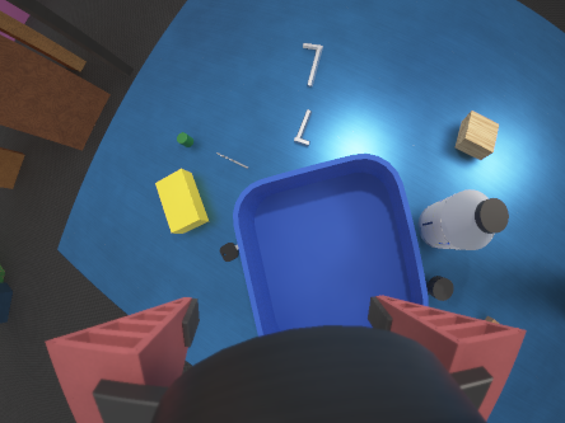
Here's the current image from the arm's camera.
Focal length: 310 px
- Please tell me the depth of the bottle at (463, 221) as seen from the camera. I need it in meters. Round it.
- Maybe 0.26 m.
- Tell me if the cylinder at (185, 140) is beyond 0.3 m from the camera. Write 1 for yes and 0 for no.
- 1
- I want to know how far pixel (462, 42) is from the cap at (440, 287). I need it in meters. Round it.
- Around 0.39 m.
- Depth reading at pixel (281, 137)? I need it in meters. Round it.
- Roughly 0.45 m from the viewpoint.
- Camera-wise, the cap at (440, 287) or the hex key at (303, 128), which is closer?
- That would be the cap.
